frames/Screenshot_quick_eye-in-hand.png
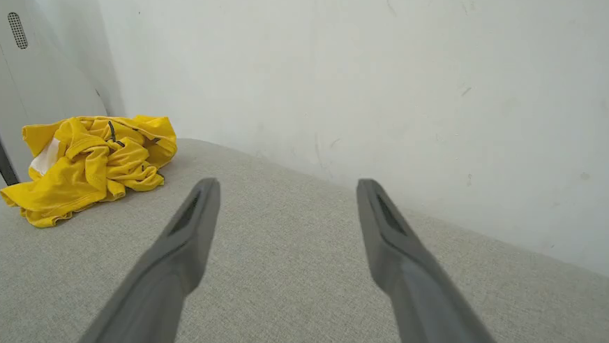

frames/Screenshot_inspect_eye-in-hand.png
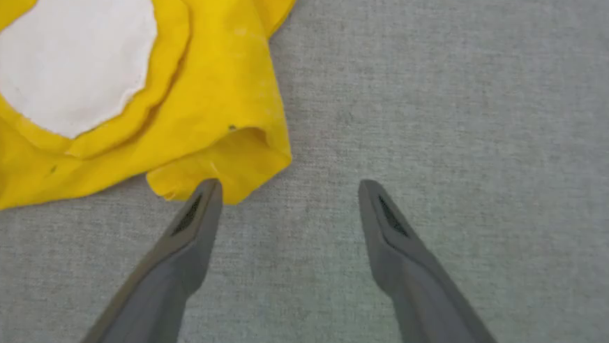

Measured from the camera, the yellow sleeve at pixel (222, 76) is 10.7 centimetres away.
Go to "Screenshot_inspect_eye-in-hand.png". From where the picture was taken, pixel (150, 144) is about 11.3 centimetres away.
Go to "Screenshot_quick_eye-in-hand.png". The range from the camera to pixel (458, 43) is 44.4 centimetres.
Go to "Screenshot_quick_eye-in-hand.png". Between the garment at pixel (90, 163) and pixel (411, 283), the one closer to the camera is pixel (411, 283).
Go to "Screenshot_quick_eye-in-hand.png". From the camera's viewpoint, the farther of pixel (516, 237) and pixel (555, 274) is pixel (516, 237).
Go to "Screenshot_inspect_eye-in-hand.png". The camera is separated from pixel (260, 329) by 12.3 centimetres.
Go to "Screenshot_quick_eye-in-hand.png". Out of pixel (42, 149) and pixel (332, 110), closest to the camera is pixel (42, 149).
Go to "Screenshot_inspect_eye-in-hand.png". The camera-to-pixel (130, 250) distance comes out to 12.1 centimetres.
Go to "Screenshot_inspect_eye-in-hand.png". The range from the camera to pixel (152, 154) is 11.2 centimetres.
